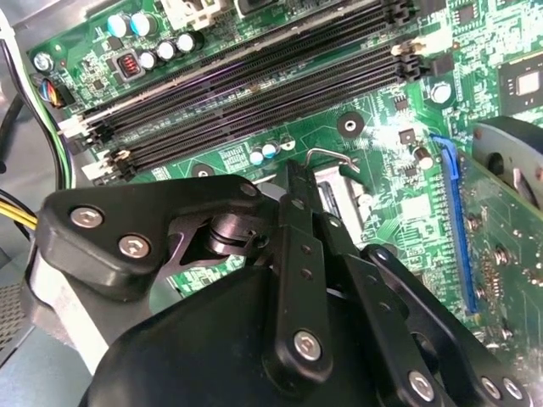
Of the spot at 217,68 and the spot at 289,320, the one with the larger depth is the spot at 217,68.
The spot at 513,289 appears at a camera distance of 12cm.
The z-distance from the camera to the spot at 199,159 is 17cm.
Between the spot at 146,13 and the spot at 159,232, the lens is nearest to the spot at 159,232.
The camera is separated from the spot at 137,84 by 15cm.
